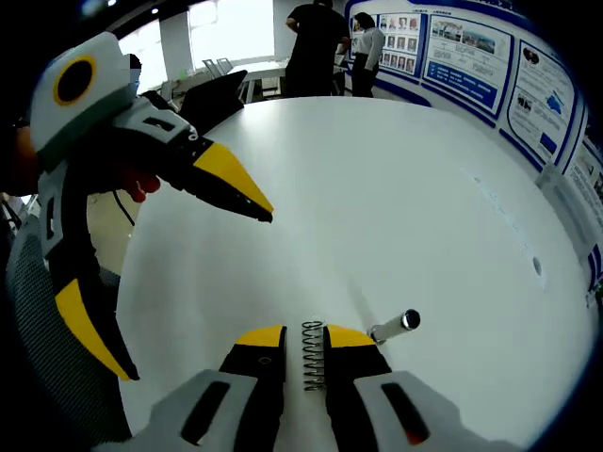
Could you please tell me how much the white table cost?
I'm sorry, but the table's price can't be told from this photo.
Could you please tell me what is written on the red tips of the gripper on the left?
Sorry, those tips are yellow and black, with no visible writing.
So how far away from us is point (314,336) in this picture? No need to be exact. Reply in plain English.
Around 0.13 meters.
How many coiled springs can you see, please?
Just one spring.
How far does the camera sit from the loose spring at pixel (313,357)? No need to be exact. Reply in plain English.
Around 0.12 meters.
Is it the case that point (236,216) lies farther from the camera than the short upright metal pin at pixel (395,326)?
Yes.
